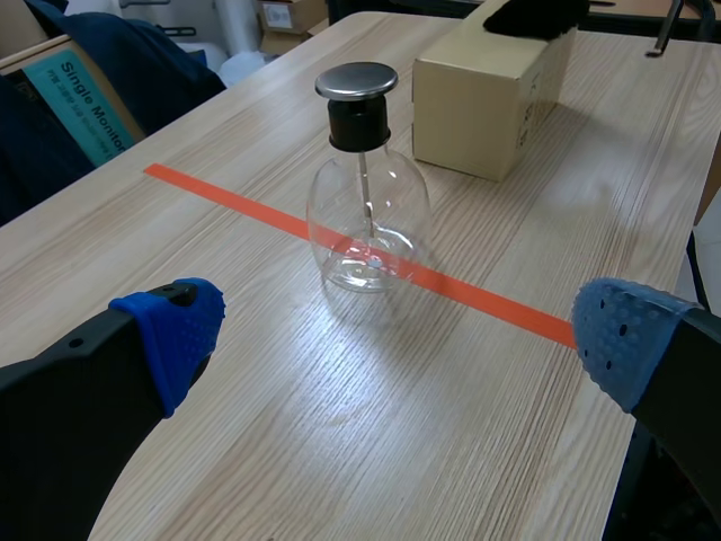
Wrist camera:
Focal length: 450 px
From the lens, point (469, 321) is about 0.323 meters away.
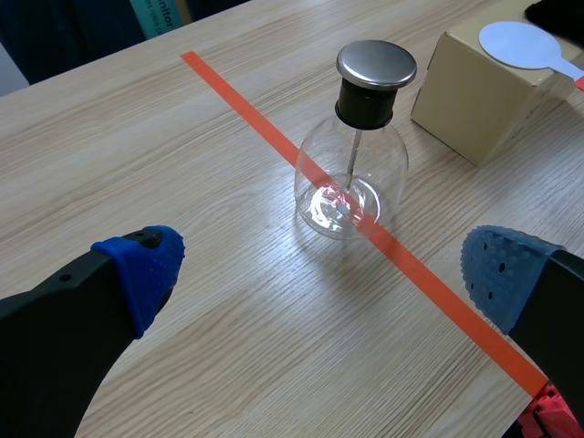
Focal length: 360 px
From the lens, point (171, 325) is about 0.287 meters away.
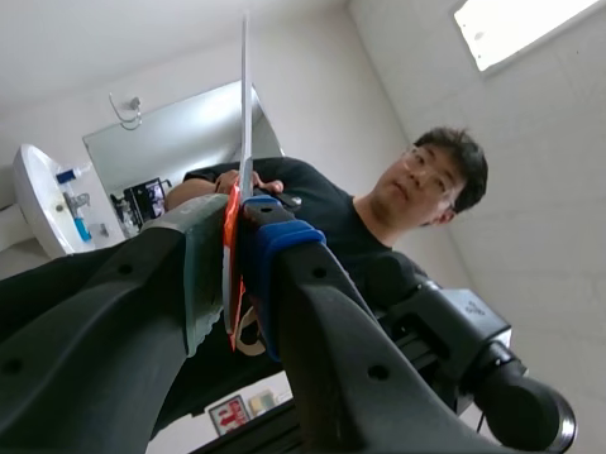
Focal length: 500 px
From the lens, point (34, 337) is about 0.068 meters away.
